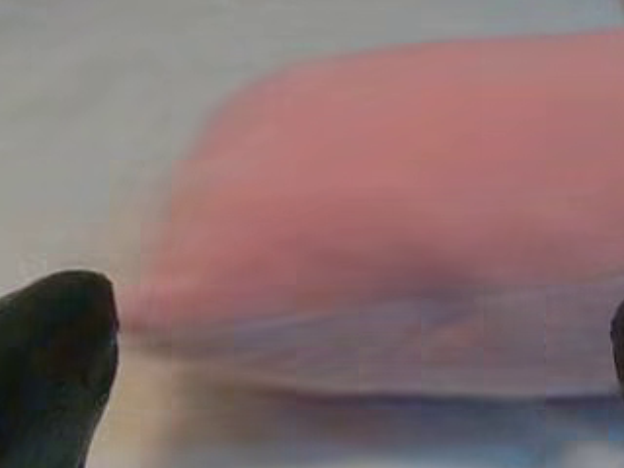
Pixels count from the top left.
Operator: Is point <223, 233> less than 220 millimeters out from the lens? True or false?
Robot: False.
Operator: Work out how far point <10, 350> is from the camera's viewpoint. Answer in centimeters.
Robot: 7.8
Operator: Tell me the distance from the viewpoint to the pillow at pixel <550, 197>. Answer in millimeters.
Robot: 284
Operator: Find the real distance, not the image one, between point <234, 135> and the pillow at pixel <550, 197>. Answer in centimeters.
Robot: 13.3
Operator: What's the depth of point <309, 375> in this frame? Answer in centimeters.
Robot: 30.0
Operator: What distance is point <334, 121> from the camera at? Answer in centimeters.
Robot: 32.1
